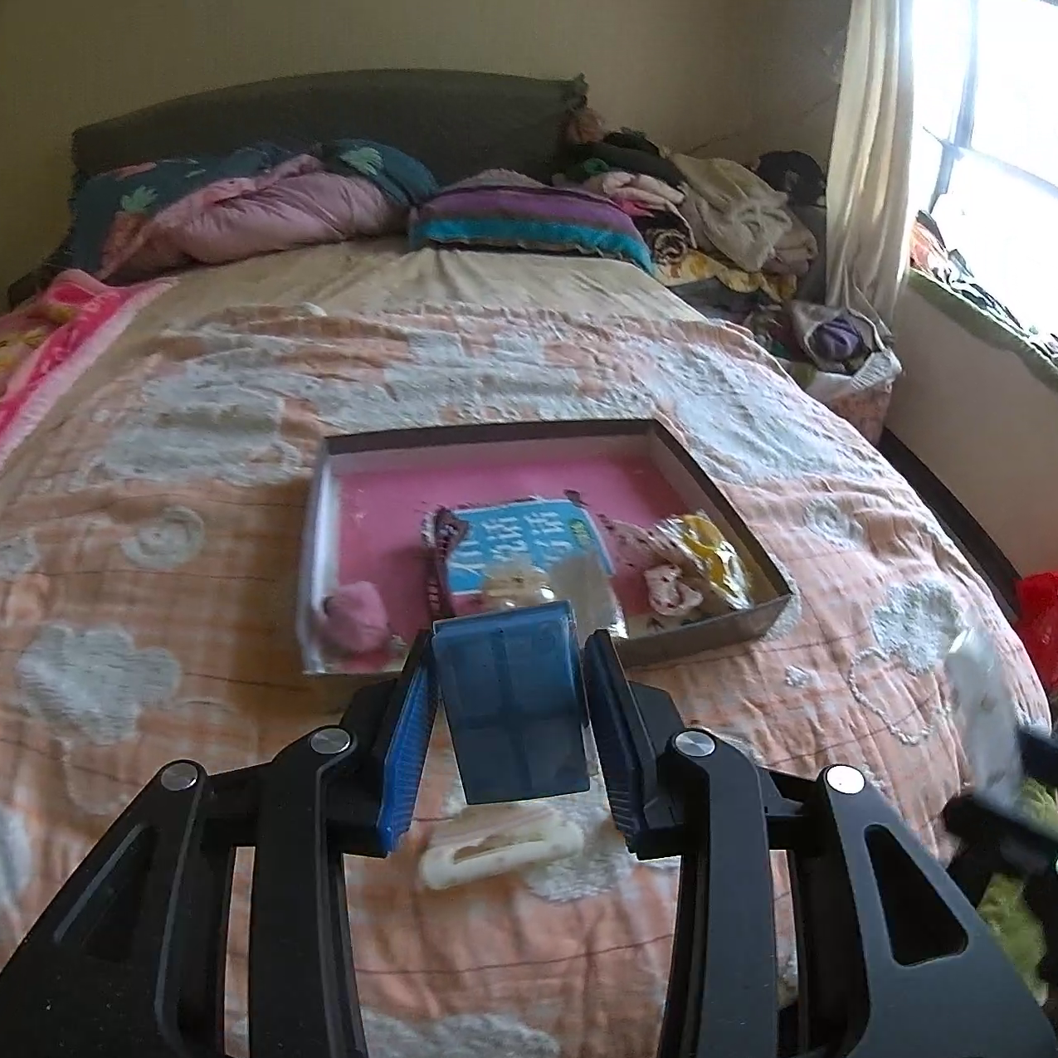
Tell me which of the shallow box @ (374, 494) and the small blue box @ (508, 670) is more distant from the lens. the shallow box
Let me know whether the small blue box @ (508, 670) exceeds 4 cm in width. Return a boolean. false
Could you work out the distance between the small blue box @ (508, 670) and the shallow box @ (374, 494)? 12.5 in
